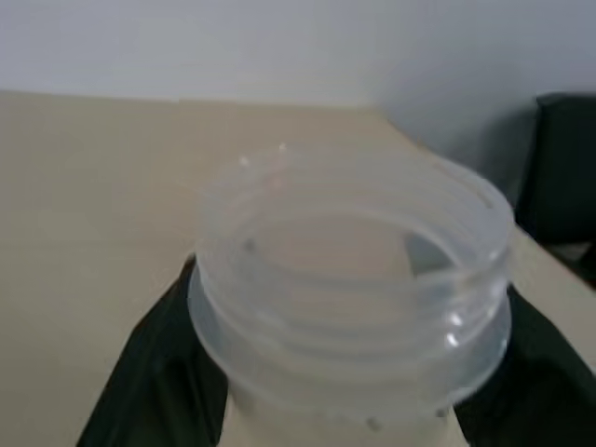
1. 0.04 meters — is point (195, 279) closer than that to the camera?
Nope.
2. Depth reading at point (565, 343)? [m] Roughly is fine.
0.07 meters.
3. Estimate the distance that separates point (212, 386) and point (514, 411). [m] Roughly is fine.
0.06 meters.
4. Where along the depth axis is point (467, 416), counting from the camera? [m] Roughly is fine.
0.07 meters.
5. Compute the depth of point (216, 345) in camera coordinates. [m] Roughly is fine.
0.07 meters.
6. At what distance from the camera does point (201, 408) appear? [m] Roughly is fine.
0.07 meters.
